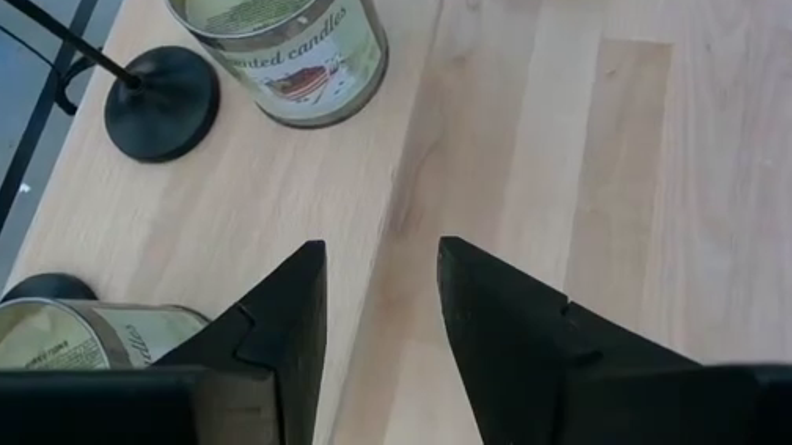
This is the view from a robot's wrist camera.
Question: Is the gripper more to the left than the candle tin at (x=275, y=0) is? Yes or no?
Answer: No.

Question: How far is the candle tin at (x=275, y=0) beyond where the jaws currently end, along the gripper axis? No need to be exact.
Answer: 12 centimeters ahead.

